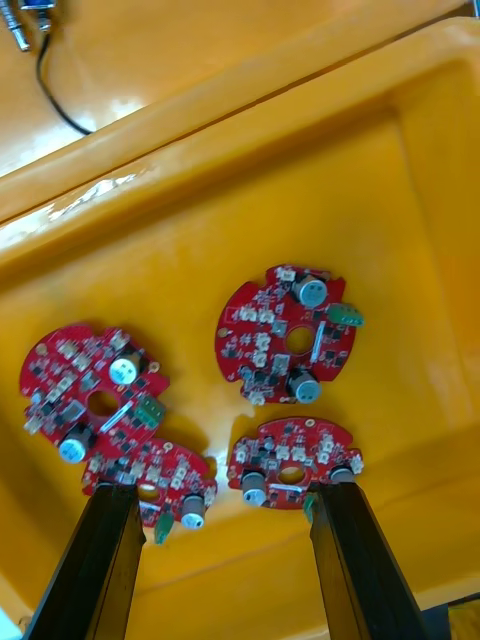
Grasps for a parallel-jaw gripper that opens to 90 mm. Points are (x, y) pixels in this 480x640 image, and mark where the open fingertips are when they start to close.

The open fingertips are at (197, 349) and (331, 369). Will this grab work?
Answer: Yes

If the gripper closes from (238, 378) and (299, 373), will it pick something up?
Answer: No

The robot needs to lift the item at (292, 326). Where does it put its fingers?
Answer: [[201, 379], [335, 371]]

